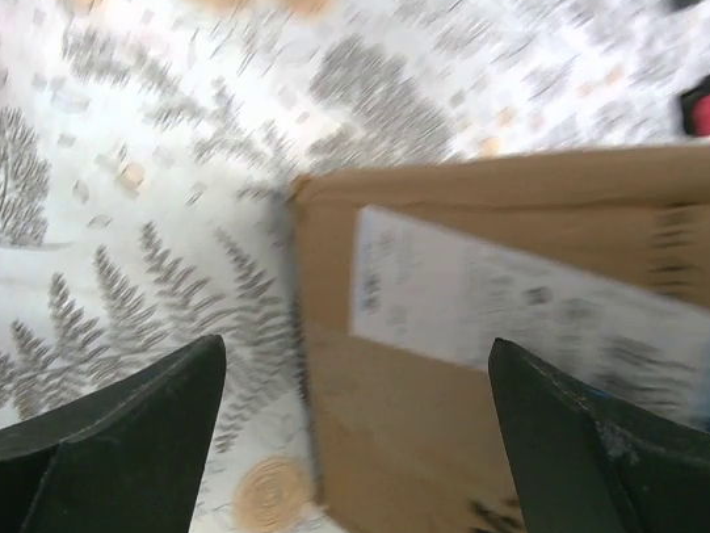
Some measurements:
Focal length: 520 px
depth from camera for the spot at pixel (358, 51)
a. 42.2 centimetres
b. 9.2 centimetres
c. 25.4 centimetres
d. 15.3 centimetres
c
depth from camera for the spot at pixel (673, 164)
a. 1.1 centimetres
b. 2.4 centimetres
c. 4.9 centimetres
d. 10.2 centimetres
d
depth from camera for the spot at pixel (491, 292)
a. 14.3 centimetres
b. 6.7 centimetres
a
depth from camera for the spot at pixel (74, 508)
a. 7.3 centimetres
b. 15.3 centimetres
a
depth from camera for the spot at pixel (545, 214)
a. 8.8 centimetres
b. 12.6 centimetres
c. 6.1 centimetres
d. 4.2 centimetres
b
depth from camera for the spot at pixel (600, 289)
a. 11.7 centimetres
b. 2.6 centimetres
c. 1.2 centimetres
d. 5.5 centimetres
a
